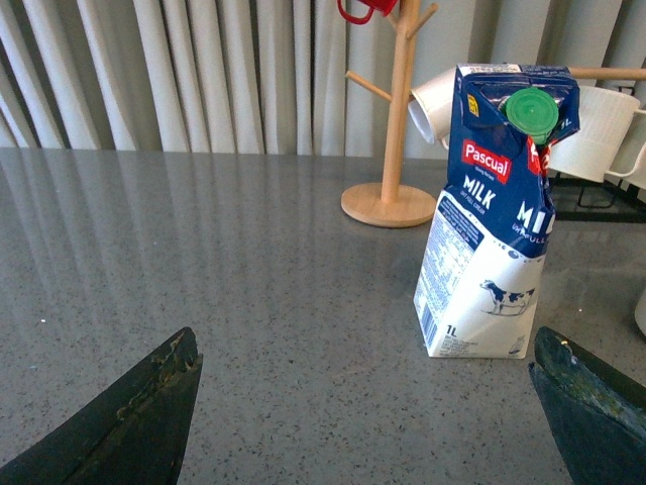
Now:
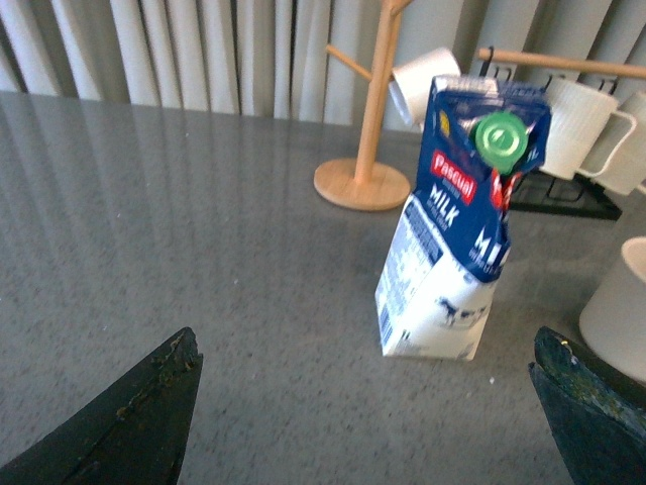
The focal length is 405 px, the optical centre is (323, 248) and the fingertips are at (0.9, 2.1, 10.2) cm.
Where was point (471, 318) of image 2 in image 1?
[520, 303]
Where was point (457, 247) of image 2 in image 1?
[498, 226]
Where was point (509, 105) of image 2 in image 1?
[535, 83]
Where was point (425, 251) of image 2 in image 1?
[464, 238]
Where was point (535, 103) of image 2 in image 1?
[560, 80]
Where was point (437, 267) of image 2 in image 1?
[479, 251]
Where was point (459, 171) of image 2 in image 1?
[490, 155]
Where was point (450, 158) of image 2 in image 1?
[480, 144]
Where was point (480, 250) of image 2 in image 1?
[524, 221]
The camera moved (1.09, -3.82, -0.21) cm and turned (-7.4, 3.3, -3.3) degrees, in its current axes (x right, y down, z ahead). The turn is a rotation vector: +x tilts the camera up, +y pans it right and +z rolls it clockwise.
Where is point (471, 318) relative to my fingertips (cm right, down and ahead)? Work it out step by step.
In image 1: (520, 303)
Lens distortion: small
With the camera's turn undone = (520, 303) rotated by (7.4, -3.3, 3.3) degrees = (488, 260)
Disparity in y = 260 - 318 = -58 px
Pixels from centre = 260 - 248 = 12 px
Depth = (focal length * move down - pixels from centre * move ahead) / disparity = (405 * (-3.82) - 12 * (-0.21)) / (-58) = (-1547.1 - (-2.52)) / (-58) = -1544.58 / (-58) = 26.6 cm
Right of the camera = (x - centre x) * depth / focal length = (471 - 323) * 26.6 / 405 = 9.7 cm
Down from the camera = (y - centre y) * depth / focal length = (318 - 248) * 26.6 / 405 = 4.6 cm
From the fingertips = (right, down, depth) - fingertips = (9.7, 4.6, 26.6) - (0.9, 2.1, 10.2) = (8.8, 2.5, 16.4) cm
Between the fingers? no
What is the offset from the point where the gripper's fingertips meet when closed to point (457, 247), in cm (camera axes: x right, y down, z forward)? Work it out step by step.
In image 1: (498, 226)
Lens distortion: small
With the camera's turn undone = (498, 226) rotated by (7.4, -3.3, 3.3) degrees = (476, 183)
Disparity in y = 183 - 247 = -64 px
Pixels from centre = 183 - 248 = -65 px
Depth = (focal length * move down - pixels from centre * move ahead) / disparity = (405 * (-3.82) - (-65) * (-0.21)) / (-64) = (-1547.1 - 13.65) / (-64) = -1560.75 / (-64) = 24.4 cm
Right of the camera = (x - centre x) * depth / focal length = (457 - 323) * 24.4 / 405 = 8.1 cm
Down from the camera = (y - centre y) * depth / focal length = (247 - 248) * 24.4 / 405 = -0.1 cm
From the fingertips = (right, down, depth) - fingertips = (8.1, -0.1, 24.4) - (0.9, 2.1, 10.2) = (7.2, -2.2, 14.2) cm
Between the fingers? no
